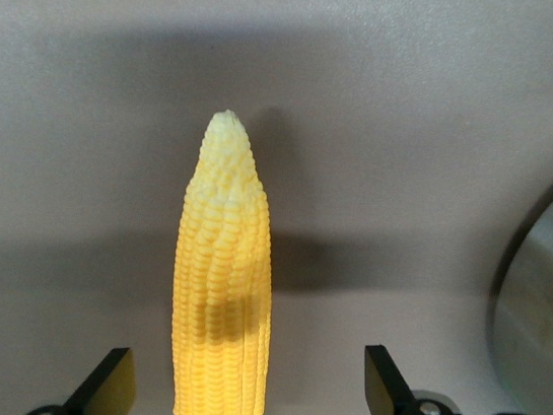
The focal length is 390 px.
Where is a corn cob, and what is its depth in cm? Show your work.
Location: (223, 271)
Opposite edges: (174, 281), (270, 281)
Size in pixels = 270 - 174 = 96 px
True size ~ 4.2 cm
Depth = focal length * true size / size in pixels = 390 * 4.2 / 96 = 17.1 cm
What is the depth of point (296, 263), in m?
0.206
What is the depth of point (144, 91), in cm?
17.7
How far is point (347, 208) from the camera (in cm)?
19.2
